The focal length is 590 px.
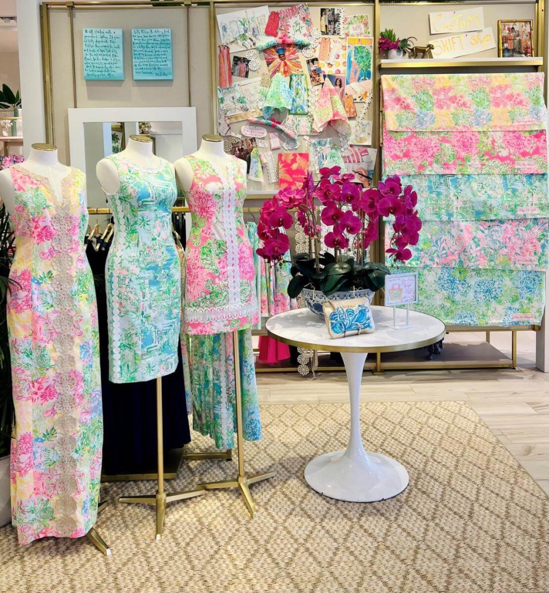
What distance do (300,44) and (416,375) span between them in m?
2.28

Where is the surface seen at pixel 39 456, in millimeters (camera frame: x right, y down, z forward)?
(-794, 542, 2008)

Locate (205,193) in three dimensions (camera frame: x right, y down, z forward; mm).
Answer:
(-254, -381, 2186)

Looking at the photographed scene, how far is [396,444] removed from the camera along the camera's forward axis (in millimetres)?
2861

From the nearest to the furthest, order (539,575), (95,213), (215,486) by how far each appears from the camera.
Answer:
1. (539,575)
2. (215,486)
3. (95,213)

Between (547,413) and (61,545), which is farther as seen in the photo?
(547,413)

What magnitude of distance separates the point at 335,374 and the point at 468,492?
169cm

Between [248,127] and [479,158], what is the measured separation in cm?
147

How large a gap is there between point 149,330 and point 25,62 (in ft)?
8.13

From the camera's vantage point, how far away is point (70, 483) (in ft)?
6.68

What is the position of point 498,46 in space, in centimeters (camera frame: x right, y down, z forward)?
(144, -161, 381)

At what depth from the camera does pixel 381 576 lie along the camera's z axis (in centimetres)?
188

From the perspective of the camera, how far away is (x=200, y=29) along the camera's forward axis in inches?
148

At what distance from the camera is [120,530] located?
7.16ft

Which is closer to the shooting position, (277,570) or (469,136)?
(277,570)

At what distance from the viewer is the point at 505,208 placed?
12.3 ft

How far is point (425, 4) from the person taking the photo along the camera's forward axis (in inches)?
148

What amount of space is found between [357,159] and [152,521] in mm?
2591

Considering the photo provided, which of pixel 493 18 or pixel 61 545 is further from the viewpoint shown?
pixel 493 18

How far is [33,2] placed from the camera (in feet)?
11.8

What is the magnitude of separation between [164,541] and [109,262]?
39.7 inches

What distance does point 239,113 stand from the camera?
149 inches

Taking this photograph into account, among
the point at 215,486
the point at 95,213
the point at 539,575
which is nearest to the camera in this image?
the point at 539,575
